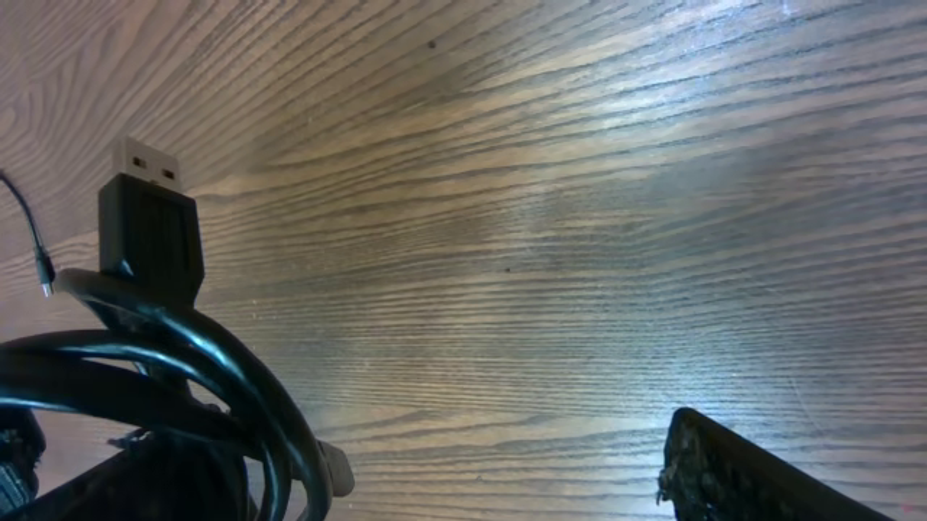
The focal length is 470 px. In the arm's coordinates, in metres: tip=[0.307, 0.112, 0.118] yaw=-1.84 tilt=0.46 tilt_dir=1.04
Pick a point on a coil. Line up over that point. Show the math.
Coil: pixel (219, 378)
Where the gripper would land: (587, 256)
Gap right in the image ~ -0.038 m
Gap up in the image ~ 0.014 m, after correcting for the viewing angle (in raw pixels, the point is below the landing spot)
Image right, in the arm's axes = (cos(yaw), sin(yaw)) = (cos(-1.84), sin(-1.84)) = (-0.266, -0.964)
Image up, in the arm's axes = (-sin(yaw), cos(yaw)) = (0.964, -0.266)
Move = gap right * image right + gap up * image up = -0.038 * (-0.266, -0.964) + 0.014 * (0.964, -0.266) = (0.024, 0.033) m
Target = tip + move = (0.307, 0.112) + (0.024, 0.033) = (0.331, 0.145) m
Length of the move = sqrt(0.024**2 + 0.033**2) = 0.041 m
Lined up to begin with (within 0.02 m)? 0.041 >= 0.02, so no
